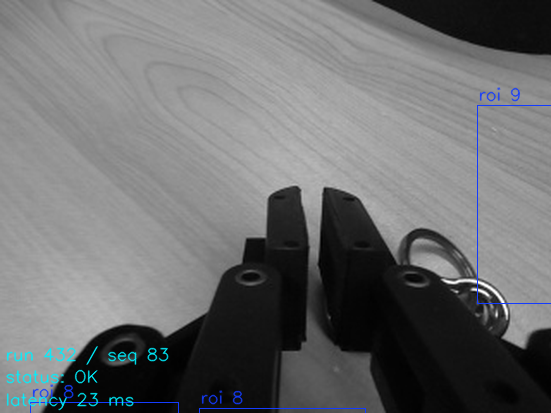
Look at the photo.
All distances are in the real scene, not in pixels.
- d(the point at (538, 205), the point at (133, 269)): 13.2 cm
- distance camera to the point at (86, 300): 11.6 cm
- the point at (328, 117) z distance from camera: 14.1 cm
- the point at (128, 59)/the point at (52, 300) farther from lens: the point at (128, 59)
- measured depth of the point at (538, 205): 12.0 cm
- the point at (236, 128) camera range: 14.2 cm
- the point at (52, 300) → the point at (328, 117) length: 11.2 cm
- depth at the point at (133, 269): 11.9 cm
